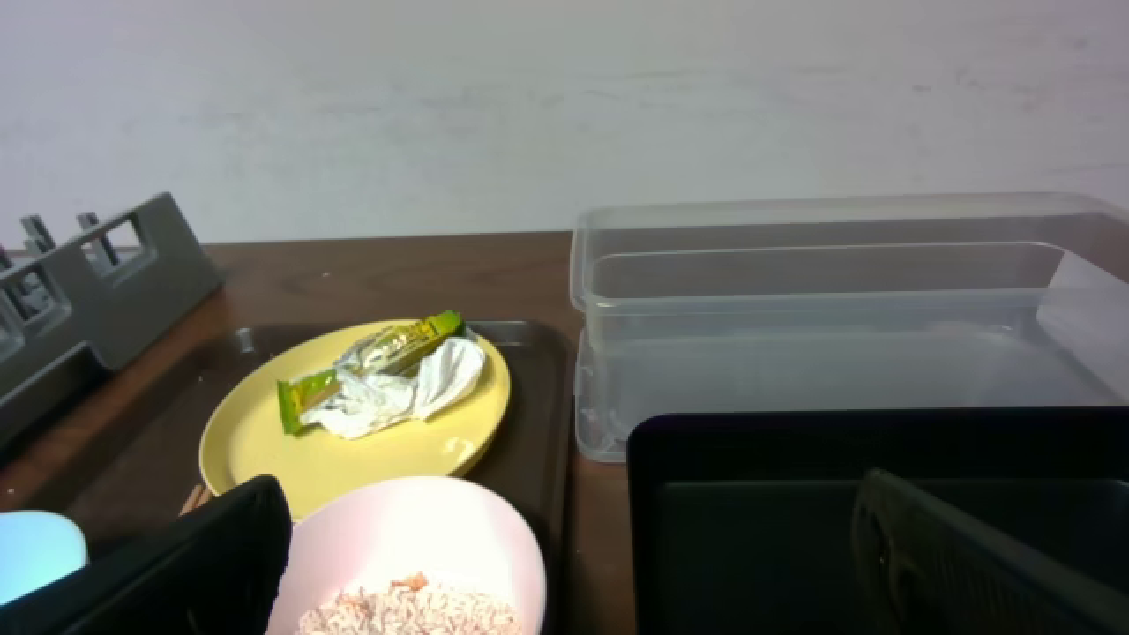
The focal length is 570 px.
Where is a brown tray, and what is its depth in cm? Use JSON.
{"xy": [119, 491], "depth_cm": 33.3}
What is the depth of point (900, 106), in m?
0.535
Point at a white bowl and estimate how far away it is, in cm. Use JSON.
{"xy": [429, 526], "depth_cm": 26.6}
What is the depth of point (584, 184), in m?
0.595
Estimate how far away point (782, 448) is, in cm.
29.8
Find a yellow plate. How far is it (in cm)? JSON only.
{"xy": [320, 464], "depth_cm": 33.6}
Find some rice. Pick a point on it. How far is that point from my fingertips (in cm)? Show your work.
Where the fingertips would meet: at (558, 525), depth ≈ 9.5 cm
Rice: at (420, 607), depth ≈ 24.9 cm
Ahead = object depth − fingertip depth = 24.9 − 9.5 = 15.4 cm
Right of the fingertips ≈ -6.0 cm
Down from the fingertips ≈ 9.3 cm
Distance = √(ahead² + right² + down²) = √(15.4² + (-6.0)² + 9.3²) = 19.0 cm
